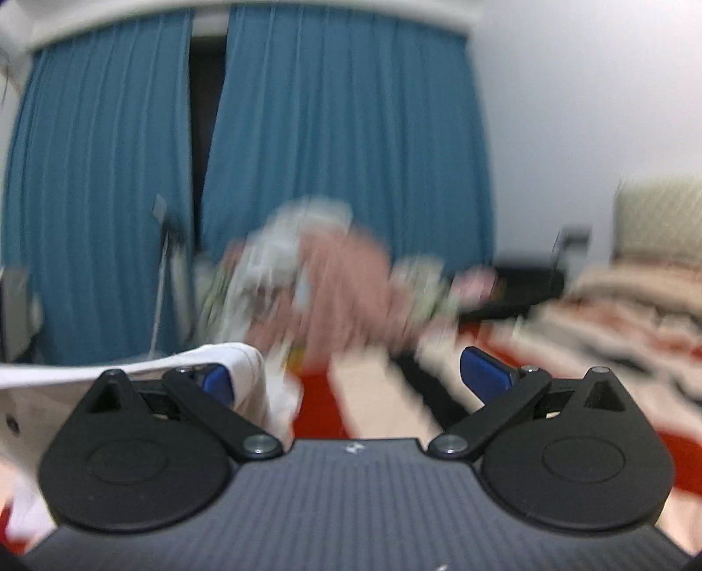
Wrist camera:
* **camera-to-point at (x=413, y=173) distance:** 181 cm
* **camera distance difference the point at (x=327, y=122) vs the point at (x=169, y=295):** 36 cm
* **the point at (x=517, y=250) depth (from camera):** 179 cm
